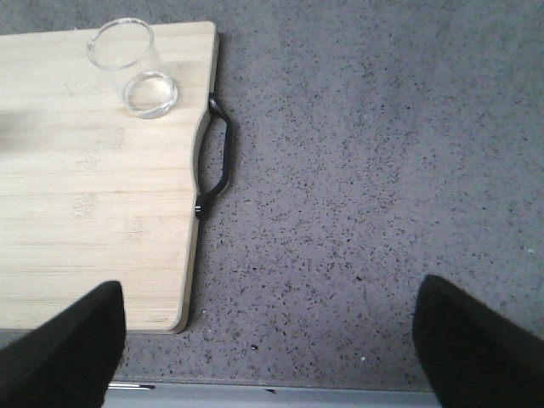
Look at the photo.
[request] Any idea how far point (x=204, y=17) is from point (x=126, y=15)?
A) 141 mm
B) 85 mm
C) 51 mm
[reply] B
[request] What depth does the camera see point (x=268, y=198) at?
A) 1487 mm
B) 3210 mm
C) 319 mm
D) 689 mm
[reply] C
[request] Please determine how far apart point (x=185, y=237) and point (x=490, y=363) are.
A) 445 mm
B) 238 mm
C) 128 mm
D) 830 mm
[reply] B
[request] Please tell me the depth of point (x=490, y=363) as seen from the camera.
A) 37 mm
B) 76 mm
[reply] B
[request] Find the distance between point (x=204, y=17) and the camera.
A) 423 mm
B) 88 mm
C) 193 mm
D) 40 mm
[reply] A
[request] In three-dimensional space, how far apart are point (x=41, y=372) and point (x=175, y=164)?
A) 389 mm
B) 259 mm
[reply] B
[request] Which one's nearer, point (x=185, y=237) or point (x=126, y=15)?
A) point (x=185, y=237)
B) point (x=126, y=15)
[reply] A
[request] Point (x=41, y=372) vs point (x=175, y=164): is the first one farther from the camera?
A) No
B) Yes
[reply] A
